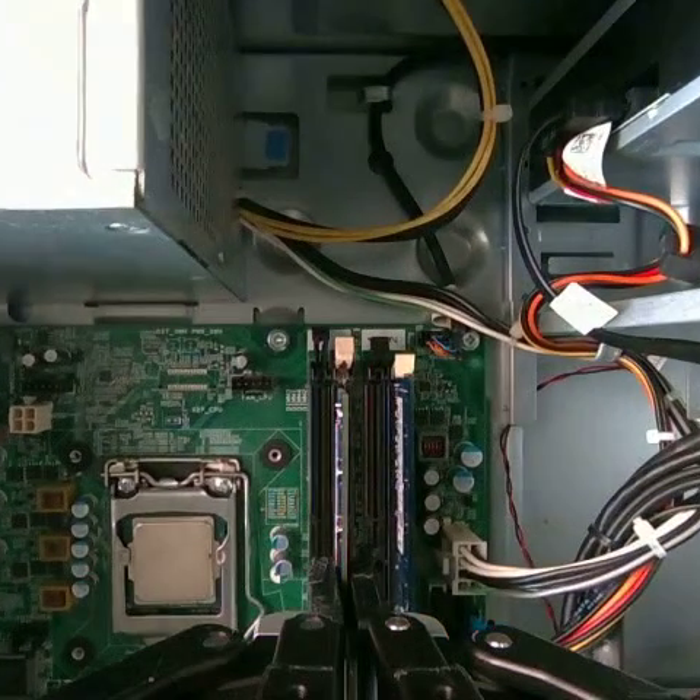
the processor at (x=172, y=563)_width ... 3.2 cm
